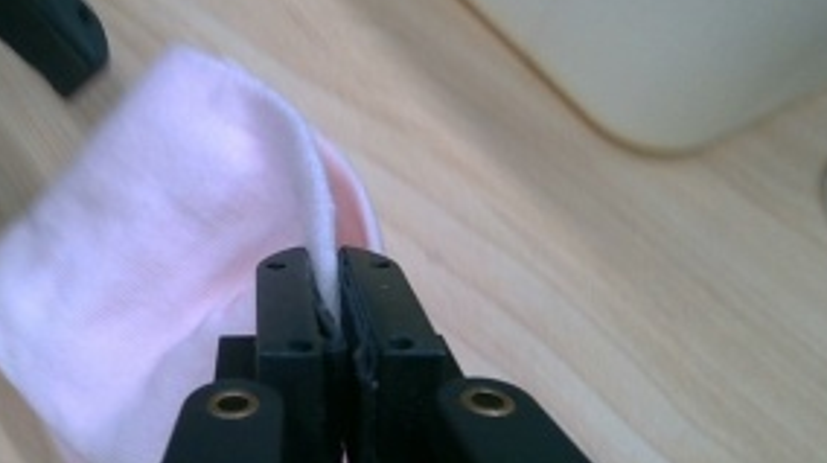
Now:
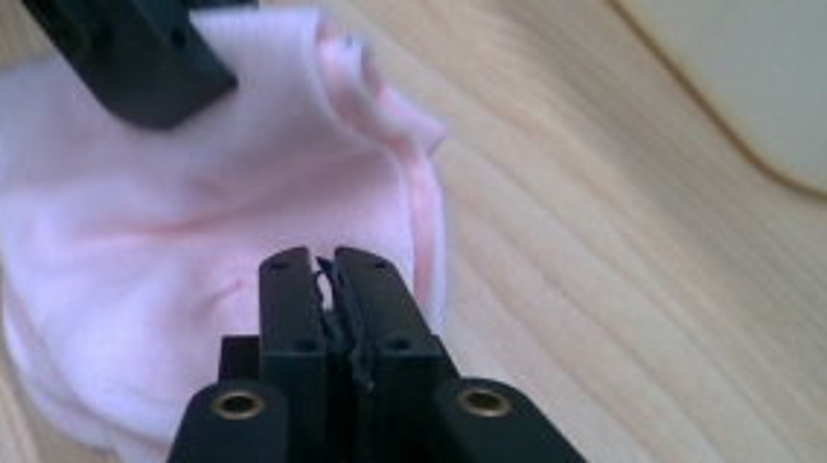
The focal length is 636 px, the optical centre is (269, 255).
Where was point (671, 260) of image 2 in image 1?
[535, 225]
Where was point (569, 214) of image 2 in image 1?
[444, 197]
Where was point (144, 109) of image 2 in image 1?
moved
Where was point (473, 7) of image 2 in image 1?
[345, 23]
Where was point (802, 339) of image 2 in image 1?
[648, 277]
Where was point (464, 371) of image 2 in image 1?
hidden
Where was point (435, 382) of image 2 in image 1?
on the gripper
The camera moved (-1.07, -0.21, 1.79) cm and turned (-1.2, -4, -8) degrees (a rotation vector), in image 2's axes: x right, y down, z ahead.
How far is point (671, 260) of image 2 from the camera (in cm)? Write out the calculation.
Same point in image 1: (535, 225)
Lens distortion: small
Without the rotation = (535, 225) rotated by (1.2, 4, 8) degrees = (591, 252)
Shift in x = 591 - 671 = -80 px
Pixels from centre = 591 - 269 = 322 px
Depth = (focal length · move right - pixels from centre · move ahead) / shift = (636 · (-1.07) - 322 · 1.79) / (-80) = (-680.52 - 576.38) / (-80) = -1256.9 / (-80) = 15.7 cm
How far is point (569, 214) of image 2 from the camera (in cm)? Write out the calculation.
Same point in image 1: (444, 197)
Lens distortion: small
Without the rotation = (444, 197) rotated by (1.2, 4, 8) degrees = (501, 211)
Shift in x = 501 - 569 = -68 px
Pixels from centre = 501 - 269 = 232 px
Depth = (focal length · move right - pixels from centre · move ahead) / shift = (636 · (-1.07) - 232 · 1.79) / (-68) = (-680.52 - 415.28) / (-68) = -1095.8 / (-68) = 16.1 cm
